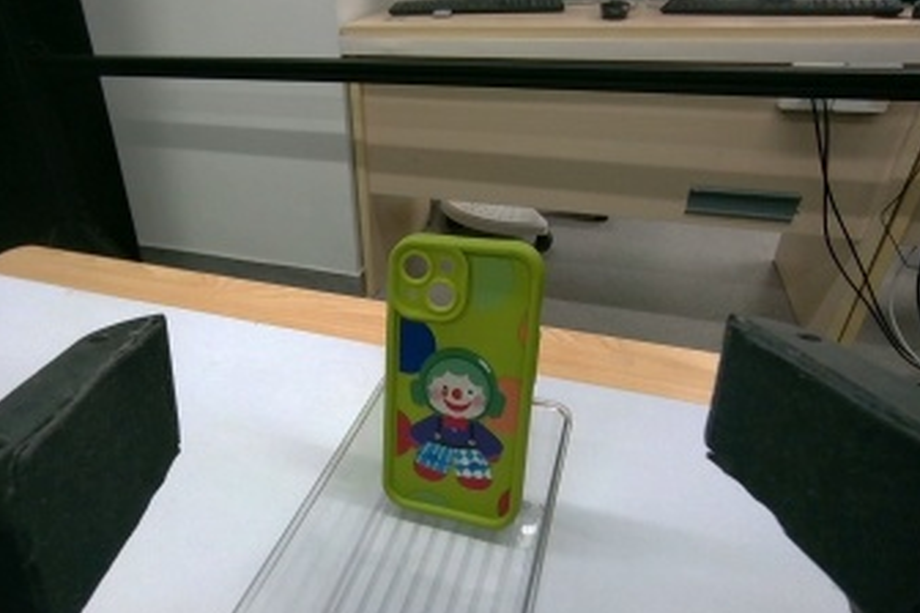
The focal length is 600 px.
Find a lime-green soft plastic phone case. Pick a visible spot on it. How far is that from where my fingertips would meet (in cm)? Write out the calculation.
Where the fingertips would meet: at (437, 335), depth ~ 11.2 cm
Lime-green soft plastic phone case: at (466, 280), depth ~ 28.4 cm
Forward = object depth - fingertip depth = 28.4 - 11.2 = 17.2 cm
Right of the fingertips ~ 2.8 cm
Down from the fingertips ~ -1.6 cm
Straight-line distance = sqrt(forward**2 + right**2 + down**2) = sqrt(17.2**2 + 2.8**2 + (-1.6)**2) = 17.5 cm
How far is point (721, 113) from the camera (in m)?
1.222
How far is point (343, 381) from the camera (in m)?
0.437
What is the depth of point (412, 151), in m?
1.521
